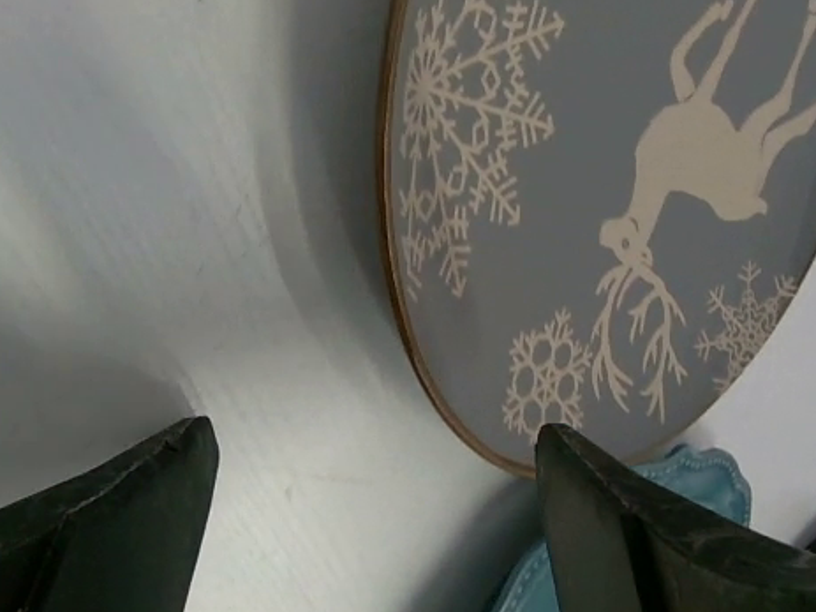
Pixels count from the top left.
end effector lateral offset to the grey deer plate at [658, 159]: 0.086 metres right.
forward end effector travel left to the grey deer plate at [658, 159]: 0.103 metres.
